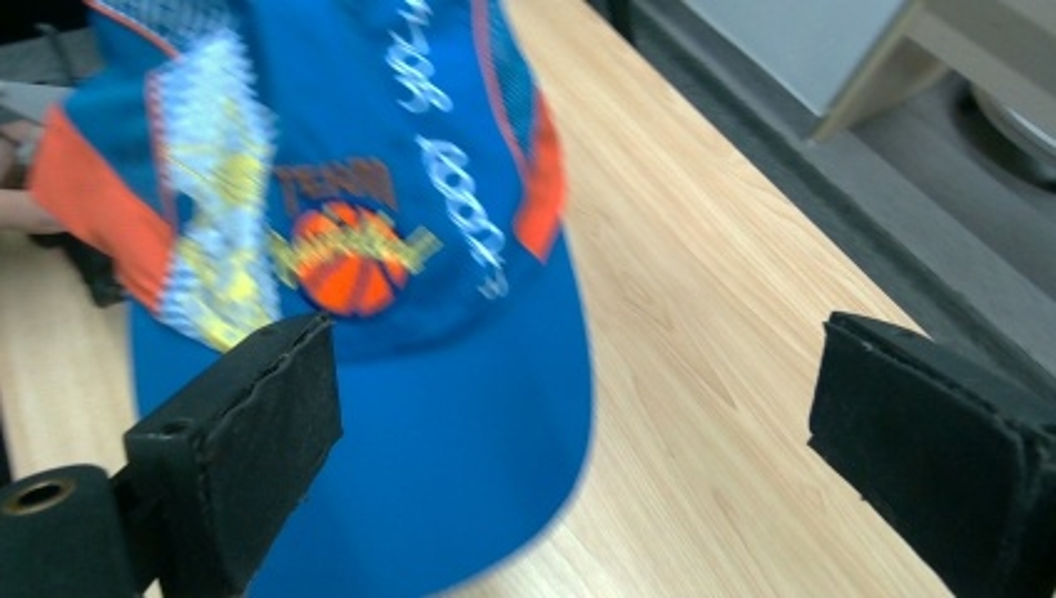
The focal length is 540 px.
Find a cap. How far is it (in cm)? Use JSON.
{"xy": [297, 158], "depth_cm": 15.0}
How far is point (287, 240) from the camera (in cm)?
15.2
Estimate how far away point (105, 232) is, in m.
0.18
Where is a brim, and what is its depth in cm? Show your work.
Pixel: (444, 482)
Opposite edges: (375, 362), (489, 563)
Size in the image = sqrt((489 - 375)^2 + (563 - 362)^2) = 231 px
Actual size: about 6.7 cm
Distance = focal length * actual size / size in the image = 540 * 6.7 / 231 = 15.7 cm
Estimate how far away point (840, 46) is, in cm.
127.6
